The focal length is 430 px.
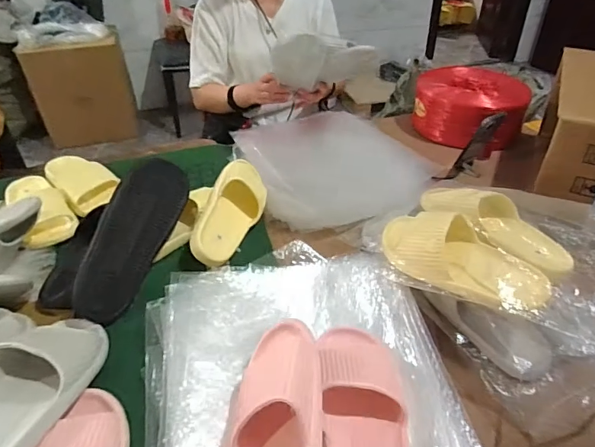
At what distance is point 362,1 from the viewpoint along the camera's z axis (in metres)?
2.424

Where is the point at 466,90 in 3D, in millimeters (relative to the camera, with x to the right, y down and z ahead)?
(416, -326, 999)

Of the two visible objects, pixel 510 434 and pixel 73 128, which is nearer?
pixel 510 434

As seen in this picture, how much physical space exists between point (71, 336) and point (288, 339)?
305mm

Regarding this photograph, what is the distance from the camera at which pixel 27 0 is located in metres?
1.967

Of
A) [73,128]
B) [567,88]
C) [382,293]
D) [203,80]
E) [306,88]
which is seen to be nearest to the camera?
[382,293]

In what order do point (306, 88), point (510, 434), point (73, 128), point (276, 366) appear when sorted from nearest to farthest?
point (276, 366)
point (510, 434)
point (306, 88)
point (73, 128)

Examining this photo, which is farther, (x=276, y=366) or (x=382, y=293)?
(x=382, y=293)

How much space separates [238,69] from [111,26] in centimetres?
133.4

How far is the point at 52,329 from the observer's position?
61.5 centimetres

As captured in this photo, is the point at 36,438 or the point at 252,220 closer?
the point at 36,438

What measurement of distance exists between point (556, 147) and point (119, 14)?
7.192 ft

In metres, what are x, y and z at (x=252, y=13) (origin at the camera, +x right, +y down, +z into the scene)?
(-0.119, -0.562, 1.116)

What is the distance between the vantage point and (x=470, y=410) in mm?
545

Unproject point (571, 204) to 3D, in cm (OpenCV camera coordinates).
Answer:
(38.3, -2.6, 57.0)

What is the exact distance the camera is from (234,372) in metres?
0.550

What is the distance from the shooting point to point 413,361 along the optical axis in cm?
55.3

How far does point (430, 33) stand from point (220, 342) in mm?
2464

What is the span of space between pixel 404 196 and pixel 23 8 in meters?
2.026

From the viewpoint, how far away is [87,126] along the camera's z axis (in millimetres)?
2165

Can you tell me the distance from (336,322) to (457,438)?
20.4cm

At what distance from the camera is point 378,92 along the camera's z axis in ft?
8.284

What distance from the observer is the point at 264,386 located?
0.464m
